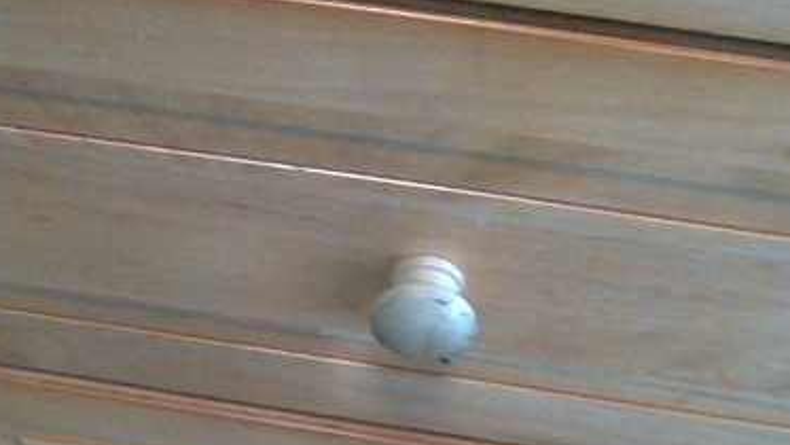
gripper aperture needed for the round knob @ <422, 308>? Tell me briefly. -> 2.4 cm, roughly.
